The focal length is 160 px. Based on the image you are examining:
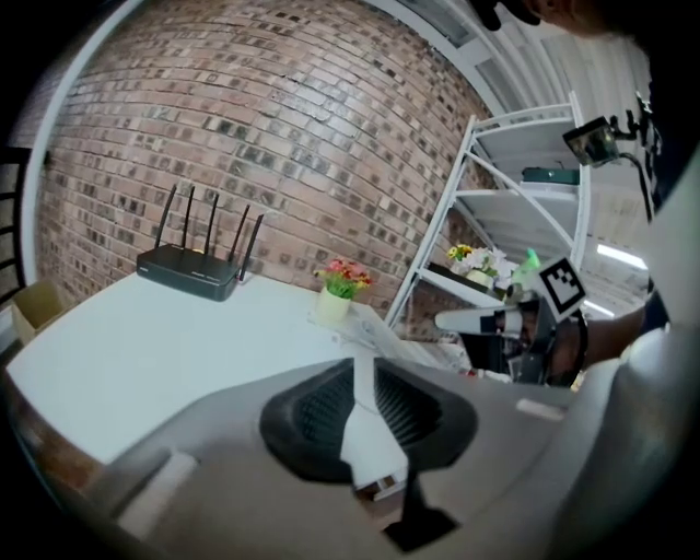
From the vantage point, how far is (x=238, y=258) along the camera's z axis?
512 millimetres

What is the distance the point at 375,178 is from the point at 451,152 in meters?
0.494

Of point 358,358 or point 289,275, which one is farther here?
point 289,275

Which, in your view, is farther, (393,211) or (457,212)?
(457,212)

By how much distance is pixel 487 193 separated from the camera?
0.519 metres

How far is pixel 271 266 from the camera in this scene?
563mm

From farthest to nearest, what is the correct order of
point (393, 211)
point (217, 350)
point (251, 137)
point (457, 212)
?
1. point (457, 212)
2. point (393, 211)
3. point (251, 137)
4. point (217, 350)

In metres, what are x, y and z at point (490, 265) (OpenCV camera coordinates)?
(0.514, -0.047, 0.513)

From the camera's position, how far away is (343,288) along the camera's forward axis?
47.5cm

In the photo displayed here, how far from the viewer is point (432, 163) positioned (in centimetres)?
64.3

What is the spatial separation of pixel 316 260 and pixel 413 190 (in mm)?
522

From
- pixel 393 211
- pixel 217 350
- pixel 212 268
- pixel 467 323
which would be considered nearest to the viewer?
pixel 467 323

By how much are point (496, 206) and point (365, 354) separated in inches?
31.35

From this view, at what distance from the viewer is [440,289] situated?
0.916 metres

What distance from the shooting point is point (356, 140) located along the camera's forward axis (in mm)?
511

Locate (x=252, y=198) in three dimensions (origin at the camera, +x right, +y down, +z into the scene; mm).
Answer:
(-338, -264, 466)

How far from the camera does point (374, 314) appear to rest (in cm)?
68.5

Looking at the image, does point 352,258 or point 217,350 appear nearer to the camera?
point 217,350

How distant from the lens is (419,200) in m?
0.683

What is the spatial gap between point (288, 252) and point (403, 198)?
1.709 feet

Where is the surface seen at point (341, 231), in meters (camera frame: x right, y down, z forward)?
(-0.045, -0.177, 0.613)

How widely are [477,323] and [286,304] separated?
0.451m

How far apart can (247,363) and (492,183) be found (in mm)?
1488
